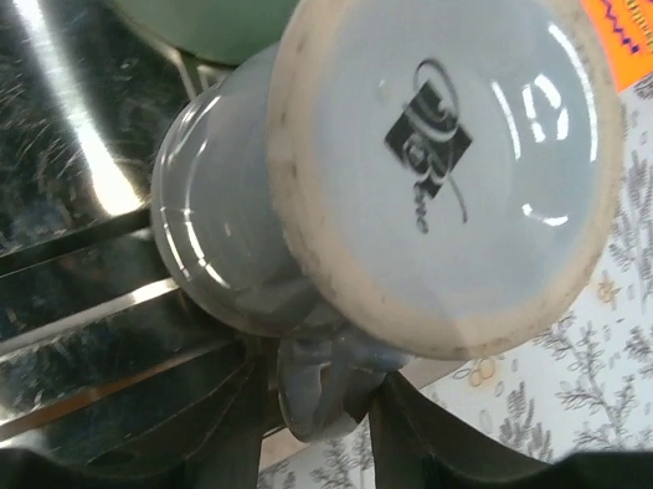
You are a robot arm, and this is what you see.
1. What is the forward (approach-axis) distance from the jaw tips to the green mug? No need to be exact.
3 inches
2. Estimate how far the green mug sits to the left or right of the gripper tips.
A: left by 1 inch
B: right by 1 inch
A
